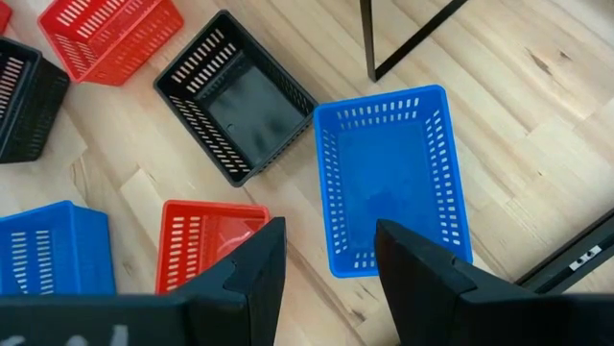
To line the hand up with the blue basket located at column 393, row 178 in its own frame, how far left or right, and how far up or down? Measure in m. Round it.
0.08m to the right, 0.06m down.
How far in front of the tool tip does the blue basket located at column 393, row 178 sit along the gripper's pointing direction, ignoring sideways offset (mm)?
205mm.
